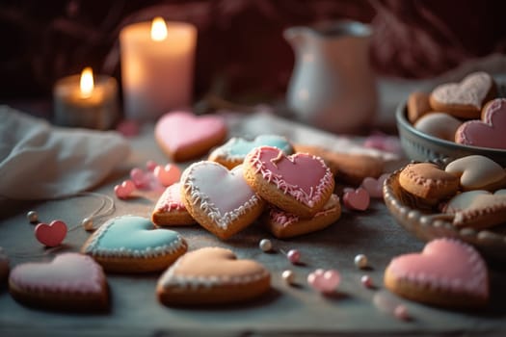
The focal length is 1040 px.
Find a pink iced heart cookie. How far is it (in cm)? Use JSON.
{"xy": [440, 275], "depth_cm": 64.3}
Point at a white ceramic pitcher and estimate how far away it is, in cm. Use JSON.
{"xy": [332, 77], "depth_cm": 90.9}
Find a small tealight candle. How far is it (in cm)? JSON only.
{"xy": [86, 101], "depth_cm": 92.8}
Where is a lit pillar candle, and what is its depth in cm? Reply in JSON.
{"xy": [157, 67], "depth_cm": 94.8}
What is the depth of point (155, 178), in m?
0.827
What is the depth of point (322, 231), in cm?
73.9
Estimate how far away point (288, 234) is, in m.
0.723
